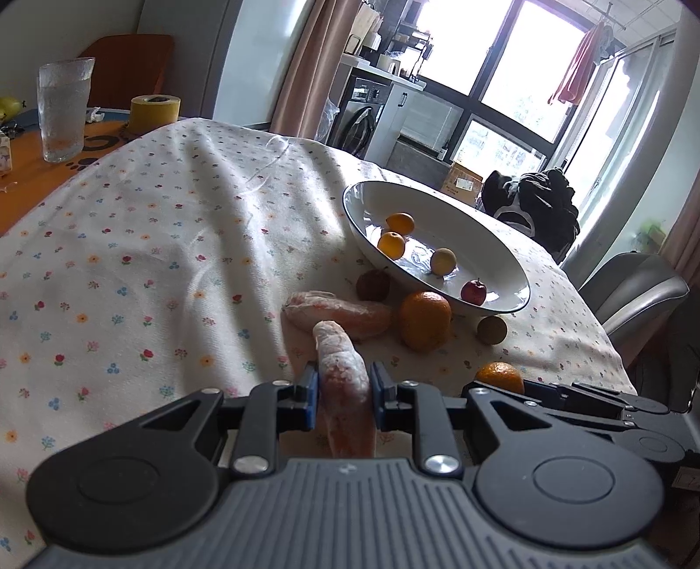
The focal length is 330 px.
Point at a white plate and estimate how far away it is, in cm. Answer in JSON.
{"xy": [443, 224], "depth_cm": 36.8}
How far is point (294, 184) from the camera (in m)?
0.36
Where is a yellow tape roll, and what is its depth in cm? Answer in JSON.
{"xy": [152, 111], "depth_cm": 34.7}
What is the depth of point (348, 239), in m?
0.30
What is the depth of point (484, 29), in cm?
184.2
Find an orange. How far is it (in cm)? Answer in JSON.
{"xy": [424, 313], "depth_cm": 20.6}
